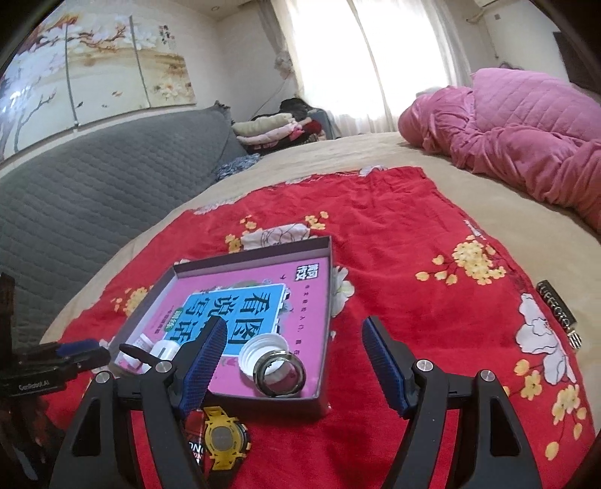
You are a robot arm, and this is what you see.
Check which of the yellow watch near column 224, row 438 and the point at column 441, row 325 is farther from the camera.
point at column 441, row 325

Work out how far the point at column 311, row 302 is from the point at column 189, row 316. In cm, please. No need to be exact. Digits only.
18

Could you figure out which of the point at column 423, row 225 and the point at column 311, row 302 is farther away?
point at column 423, row 225

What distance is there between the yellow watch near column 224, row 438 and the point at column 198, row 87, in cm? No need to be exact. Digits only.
240

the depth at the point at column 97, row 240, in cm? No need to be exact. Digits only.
65

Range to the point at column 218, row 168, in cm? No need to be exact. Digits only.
145

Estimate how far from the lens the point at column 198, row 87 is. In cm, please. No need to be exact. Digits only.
158

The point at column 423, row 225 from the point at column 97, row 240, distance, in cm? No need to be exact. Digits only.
102

